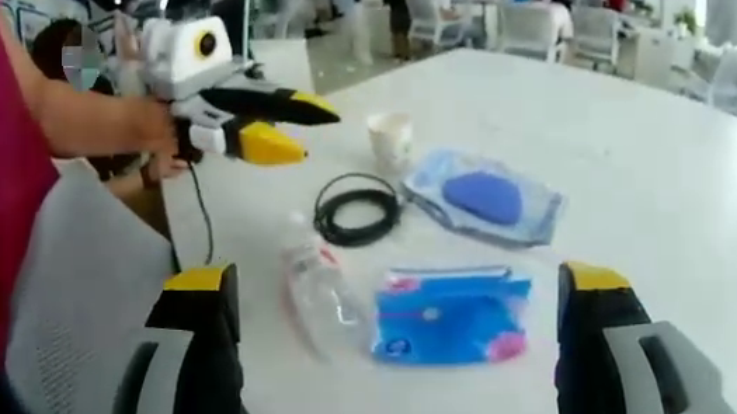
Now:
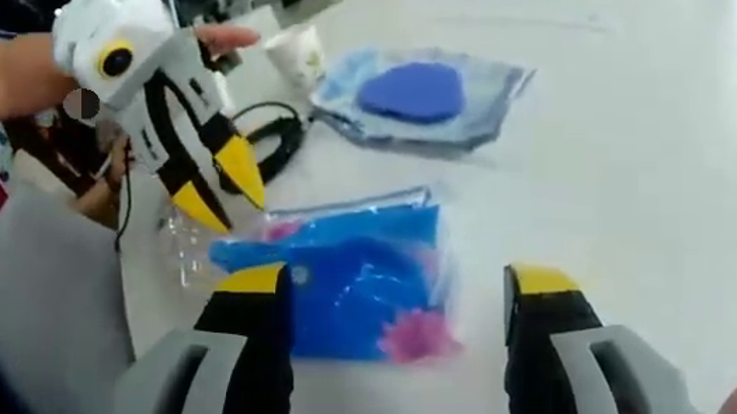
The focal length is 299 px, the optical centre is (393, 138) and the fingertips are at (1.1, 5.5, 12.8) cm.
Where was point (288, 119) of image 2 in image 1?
[385, 194]
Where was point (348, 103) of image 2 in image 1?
[437, 193]
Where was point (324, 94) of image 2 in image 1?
[416, 181]
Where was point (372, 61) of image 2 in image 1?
[450, 160]
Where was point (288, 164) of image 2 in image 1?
[392, 233]
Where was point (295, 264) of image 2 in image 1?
[429, 306]
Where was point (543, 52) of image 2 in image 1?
[572, 180]
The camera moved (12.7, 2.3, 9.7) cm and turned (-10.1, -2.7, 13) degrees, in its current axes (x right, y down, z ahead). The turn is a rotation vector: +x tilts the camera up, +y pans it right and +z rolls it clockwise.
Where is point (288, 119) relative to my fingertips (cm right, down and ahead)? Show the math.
In image 1: (385, 194)
Lens distortion: small
With the camera's turn undone = (385, 194) rotated by (10.1, 2.7, -13) degrees = (406, 140)
Shift in x = 406 - 288 = 118 px
Pixels from centre = 406 - 393 = 13 px
Depth = (focal length * move right - pixels from centre * move ahead) / shift = (299 * 12.7 - 13 * 9.7) / 118 = (3797.3 - 126.1) / 118 = 3671.2 / 118 = 31.1 cm
Right of the camera: about -11.4 cm
Down from the camera: about -2.1 cm
From the fingertips = (right, down, depth) - fingertips = (-11.4, -2.1, 31.1) - (1.1, 5.5, 12.8) = (-12.5, -7.6, 18.3) cm
Between the fingers? no
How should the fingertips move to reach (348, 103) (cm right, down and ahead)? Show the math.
In image 1: (437, 193)
Lens distortion: small
With the camera's turn undone = (437, 193) rotated by (10.1, 2.7, -13) degrees = (456, 128)
Shift in x = 456 - 348 = 108 px
Pixels from centre = 456 - 393 = 63 px
Depth = (focal length * move right - pixels from centre * move ahead) / shift = (299 * 12.7 - 63 * 9.7) / 108 = (3797.3 - 611.1) / 108 = 3186.2 / 108 = 29.5 cm
Right of the camera: about -4.5 cm
Down from the camera: about -3.6 cm
From the fingertips = (right, down, depth) - fingertips = (-4.5, -3.6, 29.5) - (1.1, 5.5, 12.8) = (-5.6, -9.1, 16.7) cm
Between the fingers? no
